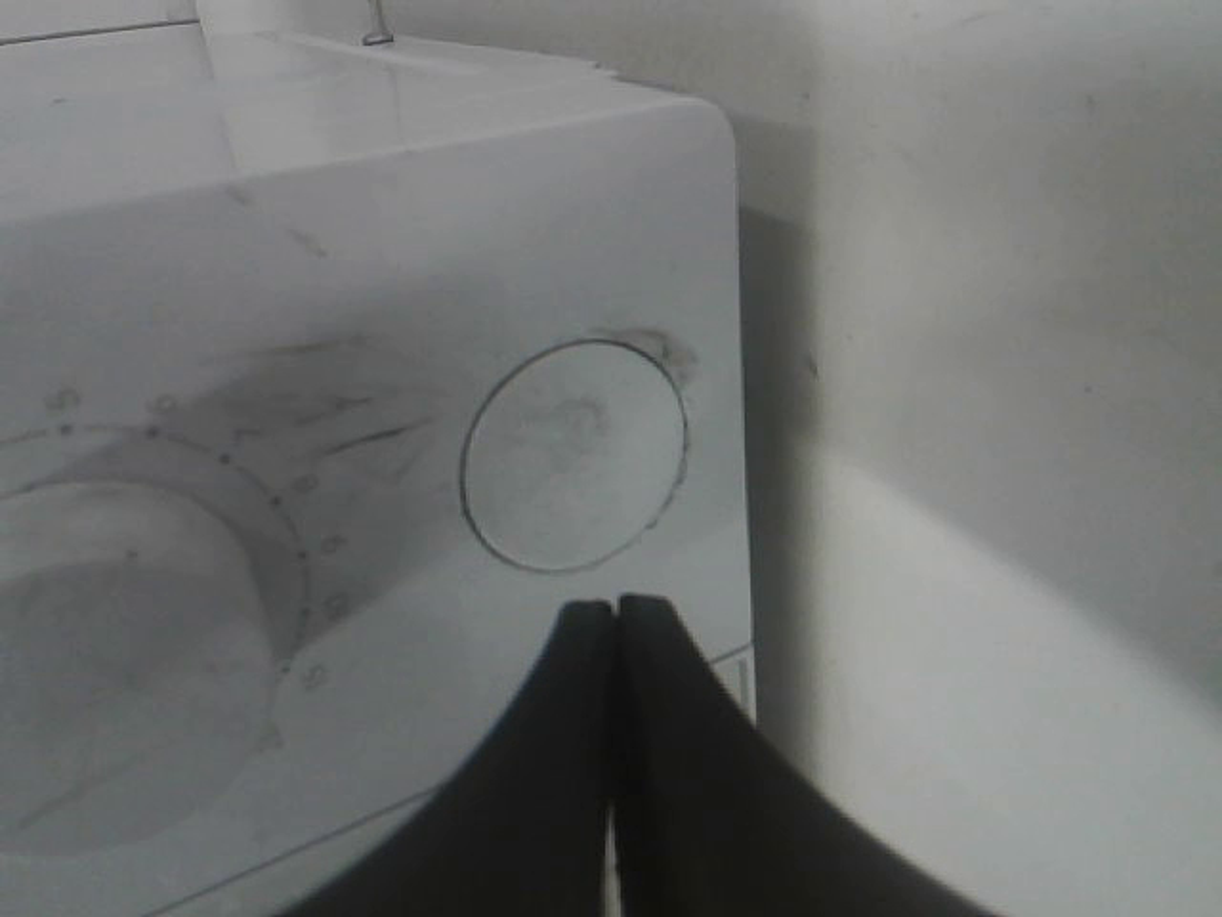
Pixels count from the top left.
Prompt: Measure the width of the round button seen at [573, 455] from the image.
[A] 0.04 metres [B] 0.07 metres
Response: A

Prompt: In this picture, how far from the camera is the round button seen at [573, 455]?
[A] 0.14 metres [B] 0.21 metres
Response: A

